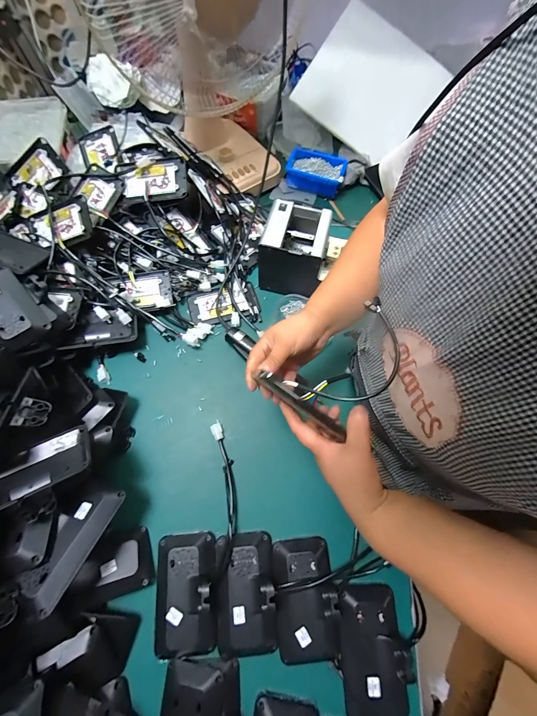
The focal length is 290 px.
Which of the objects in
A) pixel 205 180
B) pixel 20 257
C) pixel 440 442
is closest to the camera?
pixel 440 442

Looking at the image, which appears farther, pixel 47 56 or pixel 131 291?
pixel 47 56

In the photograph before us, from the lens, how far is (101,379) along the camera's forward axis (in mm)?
584

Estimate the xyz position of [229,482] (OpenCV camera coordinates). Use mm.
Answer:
(-72, 229, 530)

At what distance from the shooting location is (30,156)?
66.2 cm

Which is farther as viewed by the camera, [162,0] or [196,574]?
[162,0]

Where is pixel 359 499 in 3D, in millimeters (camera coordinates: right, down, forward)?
(98, 153, 310)

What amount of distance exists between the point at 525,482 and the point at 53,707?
602 millimetres

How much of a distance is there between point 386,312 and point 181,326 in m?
0.436

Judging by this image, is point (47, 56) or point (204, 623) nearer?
point (204, 623)

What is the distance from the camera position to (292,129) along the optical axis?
0.852 metres

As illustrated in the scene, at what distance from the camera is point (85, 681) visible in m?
0.398

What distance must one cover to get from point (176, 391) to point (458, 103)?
0.562 meters

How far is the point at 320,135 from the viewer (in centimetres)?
89.3

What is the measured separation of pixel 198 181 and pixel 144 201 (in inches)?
5.17

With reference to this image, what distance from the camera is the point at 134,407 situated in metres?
0.572

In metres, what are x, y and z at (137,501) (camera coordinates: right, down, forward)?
(-0.231, 0.254, 0.507)

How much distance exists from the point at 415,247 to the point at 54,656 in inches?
26.67

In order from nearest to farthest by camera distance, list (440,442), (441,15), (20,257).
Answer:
(440,442)
(20,257)
(441,15)

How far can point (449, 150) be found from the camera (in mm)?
222

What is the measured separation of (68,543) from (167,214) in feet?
2.093

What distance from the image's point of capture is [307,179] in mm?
761

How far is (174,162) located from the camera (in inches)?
24.10
